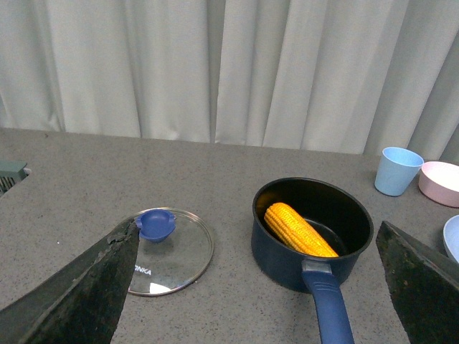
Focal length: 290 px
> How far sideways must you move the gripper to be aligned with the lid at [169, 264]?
left 96 millimetres
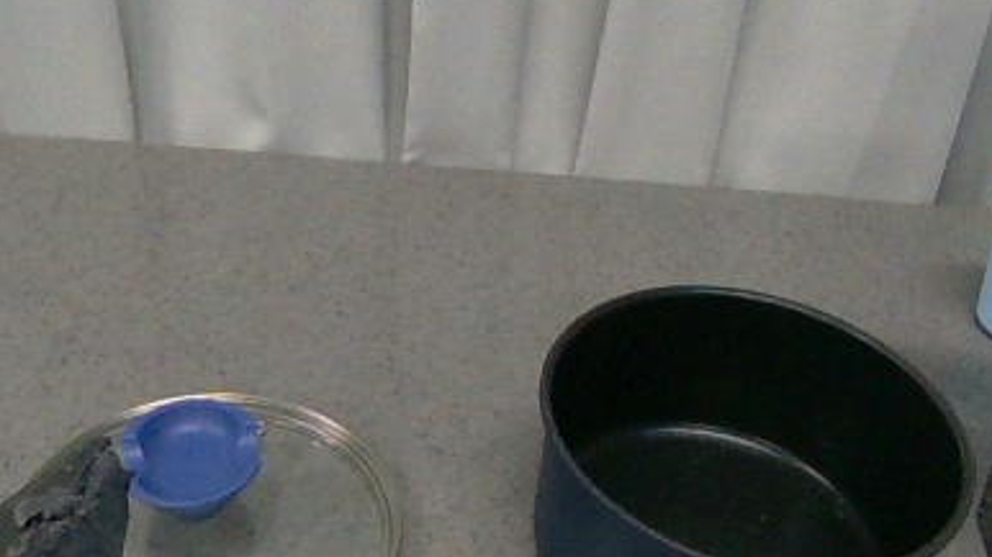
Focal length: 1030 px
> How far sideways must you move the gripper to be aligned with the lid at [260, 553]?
left 90 millimetres
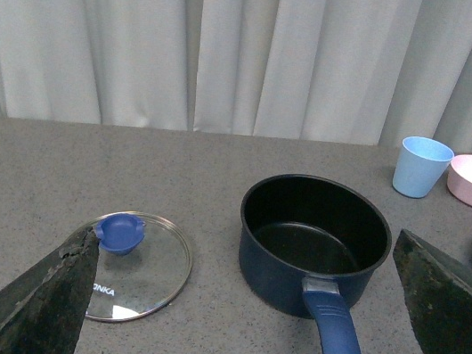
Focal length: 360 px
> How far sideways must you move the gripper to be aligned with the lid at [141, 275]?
left 92 millimetres
